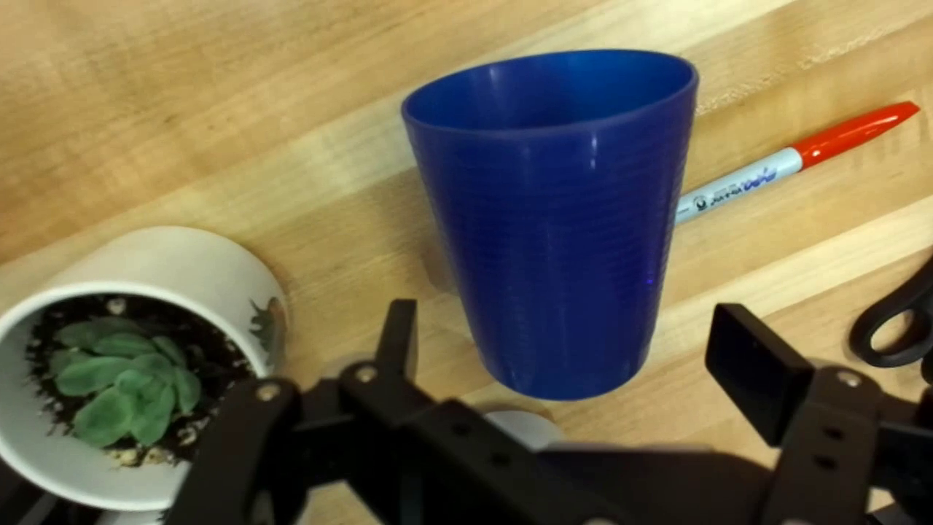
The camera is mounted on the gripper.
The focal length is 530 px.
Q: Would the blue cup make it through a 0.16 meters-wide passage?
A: yes
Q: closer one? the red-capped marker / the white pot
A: white pot
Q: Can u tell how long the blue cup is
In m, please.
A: 0.109
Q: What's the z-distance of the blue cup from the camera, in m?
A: 0.136
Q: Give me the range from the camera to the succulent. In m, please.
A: 0.163
